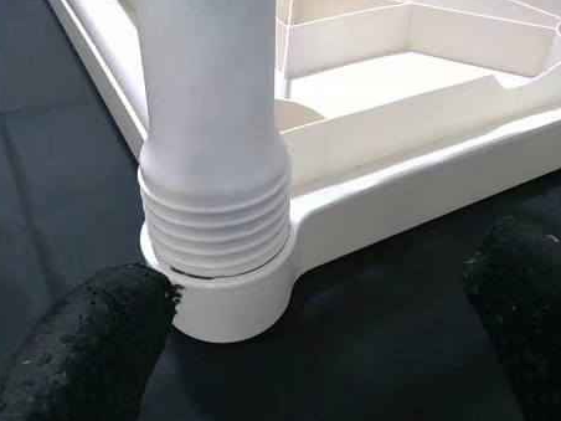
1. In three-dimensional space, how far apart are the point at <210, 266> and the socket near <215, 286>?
The estimated distance from the socket near <215, 286> to the point at <210, 266> is 0.8 cm.
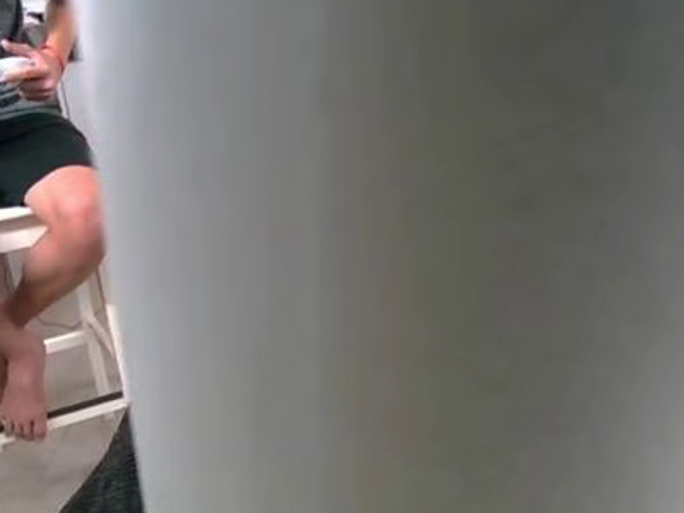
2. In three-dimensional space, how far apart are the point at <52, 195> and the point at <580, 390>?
The estimated distance from the point at <580, 390> to the point at <52, 195> is 108.2 cm.
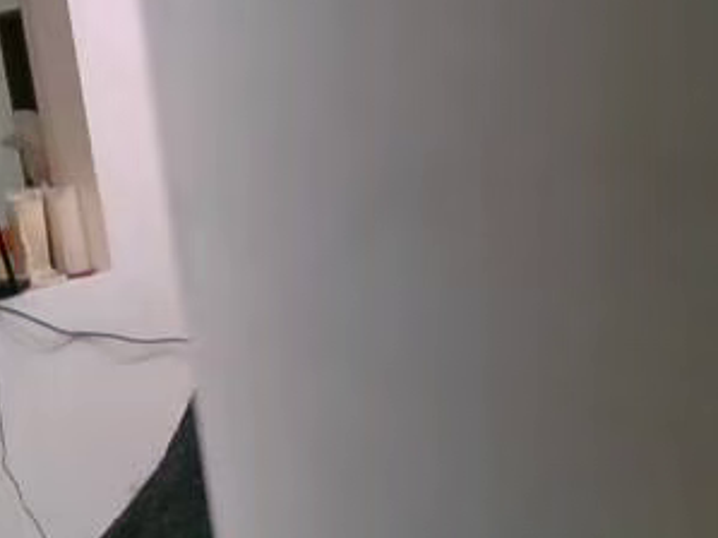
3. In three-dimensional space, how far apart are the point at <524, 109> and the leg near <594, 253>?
The estimated distance from the leg near <594, 253> to the point at <524, 109> is 0.8 cm.
